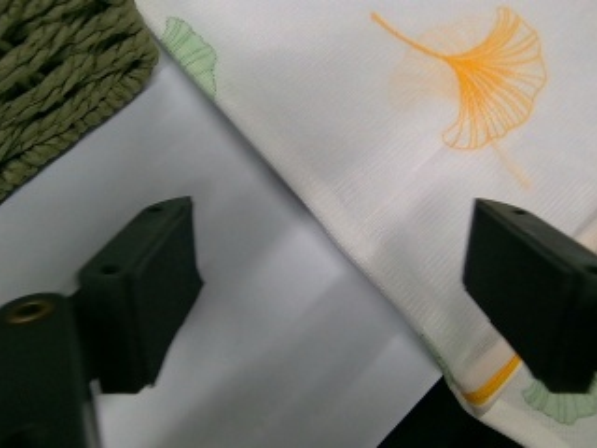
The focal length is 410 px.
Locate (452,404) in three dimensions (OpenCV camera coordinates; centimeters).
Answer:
(4.5, 5.2, 11.6)

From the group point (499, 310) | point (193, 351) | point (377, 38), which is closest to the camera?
point (499, 310)

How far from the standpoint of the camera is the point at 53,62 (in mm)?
95

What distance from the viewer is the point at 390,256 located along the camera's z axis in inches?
4.82

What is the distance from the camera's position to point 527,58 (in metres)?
0.140

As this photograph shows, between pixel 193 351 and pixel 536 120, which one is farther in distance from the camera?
pixel 536 120

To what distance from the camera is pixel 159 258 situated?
0.252ft

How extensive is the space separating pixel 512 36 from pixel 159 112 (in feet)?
0.405

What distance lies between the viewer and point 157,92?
0.413 ft

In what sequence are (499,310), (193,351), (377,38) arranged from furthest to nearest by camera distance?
(377,38) > (193,351) > (499,310)

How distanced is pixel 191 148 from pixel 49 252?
50 millimetres

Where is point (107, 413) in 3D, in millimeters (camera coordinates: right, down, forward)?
(-51, 51, 108)

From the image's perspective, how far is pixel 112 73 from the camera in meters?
0.111

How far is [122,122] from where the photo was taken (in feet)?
0.404

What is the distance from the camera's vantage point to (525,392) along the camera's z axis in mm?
119

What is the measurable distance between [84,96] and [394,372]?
115 millimetres

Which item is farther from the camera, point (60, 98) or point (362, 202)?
point (362, 202)

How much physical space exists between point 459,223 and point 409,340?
0.040 meters

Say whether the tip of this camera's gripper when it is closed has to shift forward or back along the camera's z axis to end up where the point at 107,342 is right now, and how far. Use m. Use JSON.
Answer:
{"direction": "back", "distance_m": 0.045}

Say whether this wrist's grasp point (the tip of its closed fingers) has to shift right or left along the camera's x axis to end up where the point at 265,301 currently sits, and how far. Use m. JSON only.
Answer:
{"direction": "left", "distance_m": 0.021}

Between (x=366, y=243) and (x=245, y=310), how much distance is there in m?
0.041

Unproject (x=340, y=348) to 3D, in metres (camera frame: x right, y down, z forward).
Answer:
(0.012, 0.036, 0.117)

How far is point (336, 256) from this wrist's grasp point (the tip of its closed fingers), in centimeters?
0.9

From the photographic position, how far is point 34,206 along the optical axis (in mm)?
116

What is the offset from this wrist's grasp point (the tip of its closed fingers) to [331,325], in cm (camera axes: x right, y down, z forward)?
(-0.2, 2.2, 0.4)

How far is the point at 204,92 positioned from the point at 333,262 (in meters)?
0.066

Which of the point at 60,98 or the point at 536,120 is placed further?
the point at 536,120
